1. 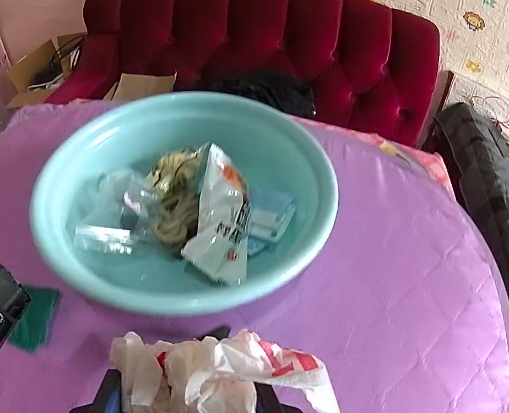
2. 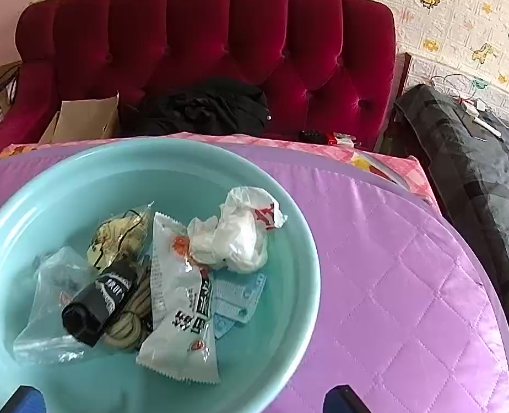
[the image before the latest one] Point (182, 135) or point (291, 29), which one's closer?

point (182, 135)

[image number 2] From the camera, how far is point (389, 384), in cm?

25.2

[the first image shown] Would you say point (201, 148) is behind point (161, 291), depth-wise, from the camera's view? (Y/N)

Y

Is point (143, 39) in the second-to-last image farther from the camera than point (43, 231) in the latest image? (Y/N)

Y

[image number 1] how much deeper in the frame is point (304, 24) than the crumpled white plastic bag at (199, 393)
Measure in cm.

92.9

